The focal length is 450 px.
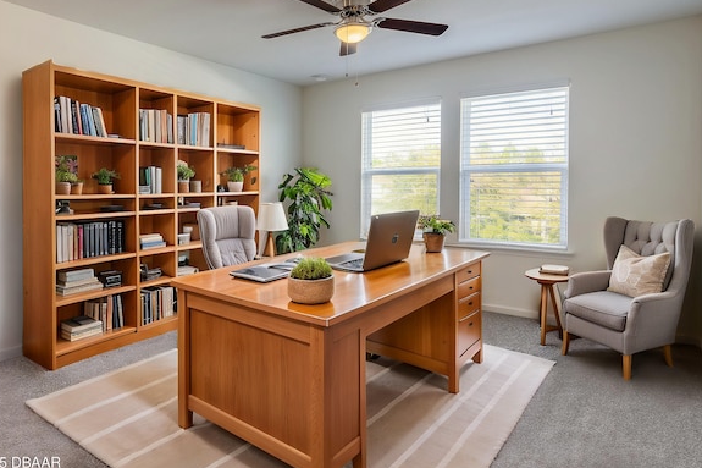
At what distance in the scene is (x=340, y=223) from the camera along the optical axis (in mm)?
5491

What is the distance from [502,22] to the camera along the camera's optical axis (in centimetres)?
342

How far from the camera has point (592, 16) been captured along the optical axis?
3313 millimetres

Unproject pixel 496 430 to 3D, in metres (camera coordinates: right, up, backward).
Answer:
(0.73, -0.99, -2.29)

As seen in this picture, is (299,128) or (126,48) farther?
(299,128)

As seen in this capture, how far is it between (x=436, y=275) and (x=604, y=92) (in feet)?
8.31

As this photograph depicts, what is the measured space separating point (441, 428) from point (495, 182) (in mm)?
2677

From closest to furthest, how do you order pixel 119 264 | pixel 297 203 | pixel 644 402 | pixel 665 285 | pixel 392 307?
pixel 392 307 < pixel 644 402 < pixel 665 285 < pixel 119 264 < pixel 297 203

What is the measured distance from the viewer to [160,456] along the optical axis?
2057 millimetres

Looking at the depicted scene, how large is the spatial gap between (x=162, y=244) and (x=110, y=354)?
0.95 m

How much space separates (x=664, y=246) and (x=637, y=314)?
735mm

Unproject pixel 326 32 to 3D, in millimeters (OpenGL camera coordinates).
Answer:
(-198, 1644, -3650)

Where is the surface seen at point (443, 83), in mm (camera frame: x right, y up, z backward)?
(940, 1521, -4534)

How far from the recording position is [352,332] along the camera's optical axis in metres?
1.84

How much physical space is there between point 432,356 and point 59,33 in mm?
3548

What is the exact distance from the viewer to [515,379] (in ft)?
9.49

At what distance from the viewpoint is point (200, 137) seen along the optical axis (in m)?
4.07

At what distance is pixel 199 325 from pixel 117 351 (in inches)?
65.0

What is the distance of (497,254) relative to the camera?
4.35 meters

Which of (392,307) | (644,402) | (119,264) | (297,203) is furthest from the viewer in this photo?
(297,203)

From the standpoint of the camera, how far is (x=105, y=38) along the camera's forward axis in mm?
3616

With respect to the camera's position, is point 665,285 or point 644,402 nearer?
point 644,402
